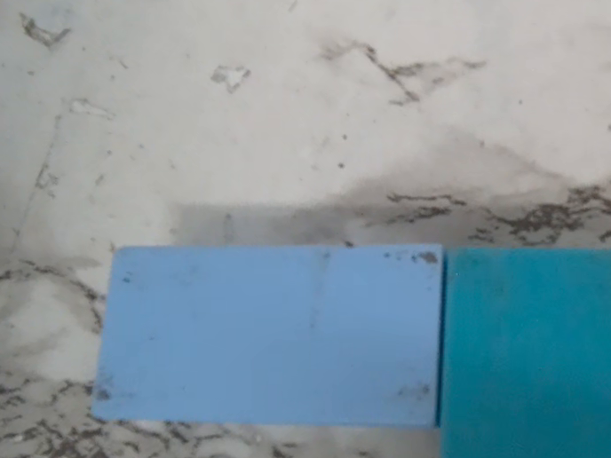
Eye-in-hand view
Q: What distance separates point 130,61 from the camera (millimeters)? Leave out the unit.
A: 154
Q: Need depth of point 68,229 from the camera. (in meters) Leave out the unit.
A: 0.15
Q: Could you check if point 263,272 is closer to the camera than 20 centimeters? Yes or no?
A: Yes.
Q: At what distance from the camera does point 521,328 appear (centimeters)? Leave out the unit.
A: 8
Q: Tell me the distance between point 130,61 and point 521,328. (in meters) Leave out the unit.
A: 0.11
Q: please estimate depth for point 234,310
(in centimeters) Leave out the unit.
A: 11
